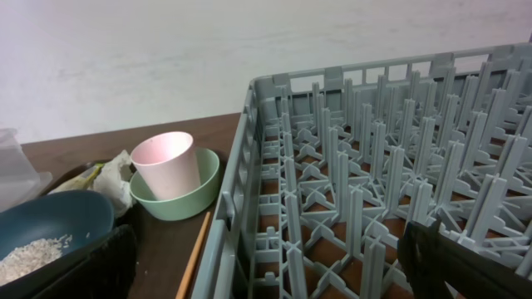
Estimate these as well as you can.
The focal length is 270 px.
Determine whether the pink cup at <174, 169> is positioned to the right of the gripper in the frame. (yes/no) no
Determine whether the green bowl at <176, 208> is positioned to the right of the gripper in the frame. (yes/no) no
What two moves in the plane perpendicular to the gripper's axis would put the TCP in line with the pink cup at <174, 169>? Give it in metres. left by 0.102 m / down by 0.078 m
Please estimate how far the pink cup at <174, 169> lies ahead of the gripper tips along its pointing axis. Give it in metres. 0.197 m
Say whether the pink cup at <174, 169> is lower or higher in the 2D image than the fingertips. higher
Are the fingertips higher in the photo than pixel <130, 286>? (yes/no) yes
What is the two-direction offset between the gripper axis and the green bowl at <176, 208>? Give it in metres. left by 0.103 m / down by 0.125 m
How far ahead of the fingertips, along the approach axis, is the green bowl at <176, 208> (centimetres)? 18.6 cm
